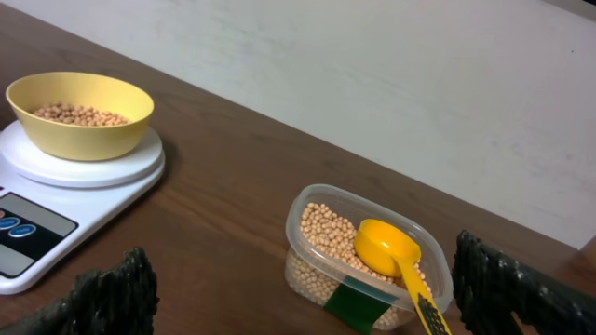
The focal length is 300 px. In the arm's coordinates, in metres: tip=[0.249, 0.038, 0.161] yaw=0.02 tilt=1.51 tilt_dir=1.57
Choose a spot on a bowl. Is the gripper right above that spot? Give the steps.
Bowl: pixel (73, 142)
Spot straight below the gripper: below the picture
Gap right in the picture ≈ -0.170 m
Gap up in the picture ≈ 0.167 m
Picture right, in the arm's axes = (cos(yaw), sin(yaw)) = (cos(0.02), sin(0.02)) = (1.000, 0.020)
Picture up, in the arm's axes = (-sin(yaw), cos(yaw)) = (-0.020, 1.000)
Move = gap right * picture right + gap up * picture up = -0.170 * (1.000, 0.020) + 0.167 * (-0.020, 1.000) = (-0.173, 0.164) m
Goal = tip + move = (0.249, 0.038) + (-0.173, 0.164) = (0.076, 0.202) m
Length of the move = sqrt((-0.173)^2 + 0.164^2) = 0.238 m
Lined up (within 0.02 m)? 0.238 >= 0.02, so no
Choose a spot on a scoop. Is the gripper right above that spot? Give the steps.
Scoop: pixel (387, 249)
Spot straight below the gripper: below the picture
Gap right in the picture ≈ 0.129 m
Gap up in the picture ≈ 0.149 m
Picture right, in the arm's axes = (cos(yaw), sin(yaw)) = (cos(0.02), sin(0.02)) = (1.000, 0.020)
Picture up, in the arm's axes = (-sin(yaw), cos(yaw)) = (-0.020, 1.000)
Move = gap right * picture right + gap up * picture up = 0.129 * (1.000, 0.020) + 0.149 * (-0.020, 1.000) = (0.126, 0.152) m
Goal = tip + move = (0.249, 0.038) + (0.126, 0.152) = (0.375, 0.190) m
Length of the move = sqrt(0.126^2 + 0.152^2) = 0.197 m
Lined up (within 0.02 m)? 0.197 >= 0.02, so no
